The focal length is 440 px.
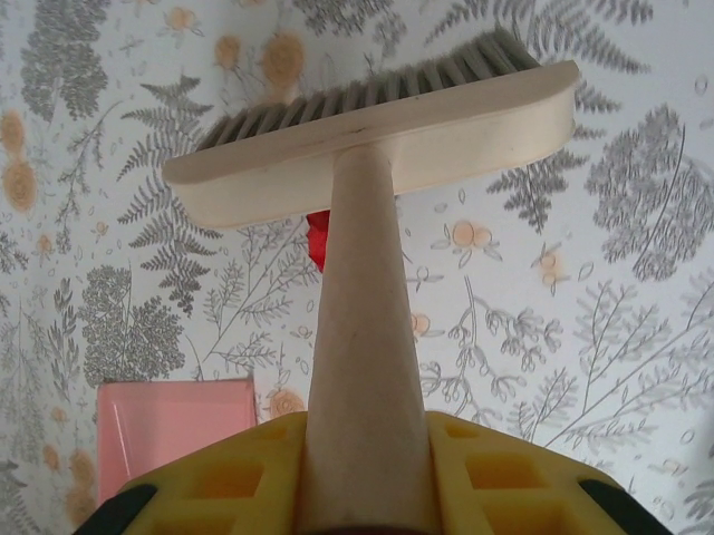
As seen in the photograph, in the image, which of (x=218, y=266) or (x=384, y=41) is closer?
(x=384, y=41)

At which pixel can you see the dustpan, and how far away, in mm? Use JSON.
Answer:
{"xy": [174, 429], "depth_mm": 321}

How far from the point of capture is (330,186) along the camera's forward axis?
0.15 m

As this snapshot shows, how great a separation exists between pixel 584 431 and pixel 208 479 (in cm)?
20.6

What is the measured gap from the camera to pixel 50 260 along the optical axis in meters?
0.35

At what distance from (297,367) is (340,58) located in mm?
184

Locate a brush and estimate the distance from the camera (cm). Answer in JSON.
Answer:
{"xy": [374, 139], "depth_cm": 14.3}

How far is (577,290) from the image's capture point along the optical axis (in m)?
0.21

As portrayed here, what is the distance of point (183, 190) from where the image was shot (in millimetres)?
158

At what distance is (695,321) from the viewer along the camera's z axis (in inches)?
7.68

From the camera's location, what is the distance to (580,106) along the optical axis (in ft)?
0.66

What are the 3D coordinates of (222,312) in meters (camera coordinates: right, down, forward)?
(-0.092, 0.030, 0.290)

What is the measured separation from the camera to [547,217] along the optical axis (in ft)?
0.69

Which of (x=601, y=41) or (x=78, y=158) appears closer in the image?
(x=601, y=41)

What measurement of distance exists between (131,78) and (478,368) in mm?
291

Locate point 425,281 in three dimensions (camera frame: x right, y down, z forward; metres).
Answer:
(0.036, 0.008, 0.238)

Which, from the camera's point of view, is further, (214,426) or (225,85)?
(214,426)

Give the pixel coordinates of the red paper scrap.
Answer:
[318, 236]

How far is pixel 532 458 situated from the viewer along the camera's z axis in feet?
0.23

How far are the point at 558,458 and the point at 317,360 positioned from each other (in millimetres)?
47
